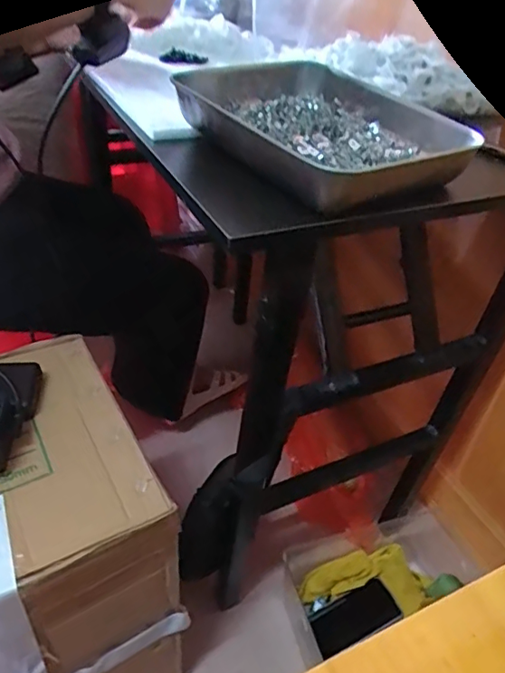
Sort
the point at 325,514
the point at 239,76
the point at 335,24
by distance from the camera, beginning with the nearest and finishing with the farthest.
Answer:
the point at 239,76 → the point at 335,24 → the point at 325,514

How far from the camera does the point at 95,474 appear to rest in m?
0.525

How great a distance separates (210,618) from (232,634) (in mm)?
43

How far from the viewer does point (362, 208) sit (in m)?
0.423

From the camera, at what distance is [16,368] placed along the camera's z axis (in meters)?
0.596

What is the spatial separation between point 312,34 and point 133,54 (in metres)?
0.351

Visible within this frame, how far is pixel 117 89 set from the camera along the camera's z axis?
0.684 metres

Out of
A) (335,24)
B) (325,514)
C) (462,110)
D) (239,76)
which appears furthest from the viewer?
(325,514)

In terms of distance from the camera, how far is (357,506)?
106.0 cm

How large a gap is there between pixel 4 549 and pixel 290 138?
0.445 meters

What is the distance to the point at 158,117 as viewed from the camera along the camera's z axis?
0.843 metres

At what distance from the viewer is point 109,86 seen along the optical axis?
0.662 meters

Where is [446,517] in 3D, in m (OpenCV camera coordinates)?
(0.372, 0.348, 1.009)

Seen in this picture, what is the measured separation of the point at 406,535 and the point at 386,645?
0.669 meters

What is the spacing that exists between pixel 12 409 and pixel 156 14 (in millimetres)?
571

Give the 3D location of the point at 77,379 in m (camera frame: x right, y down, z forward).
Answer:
(-0.205, 0.050, 0.616)

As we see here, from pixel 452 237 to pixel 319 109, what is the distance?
21.6 centimetres

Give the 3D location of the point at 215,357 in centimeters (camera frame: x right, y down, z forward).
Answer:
(-8.8, 5.1, 125.9)

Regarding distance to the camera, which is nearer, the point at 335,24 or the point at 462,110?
the point at 462,110

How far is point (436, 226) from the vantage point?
61.3 centimetres

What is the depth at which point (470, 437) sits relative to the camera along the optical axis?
0.935 metres

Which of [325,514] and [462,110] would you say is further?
[325,514]

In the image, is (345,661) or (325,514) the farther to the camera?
(325,514)
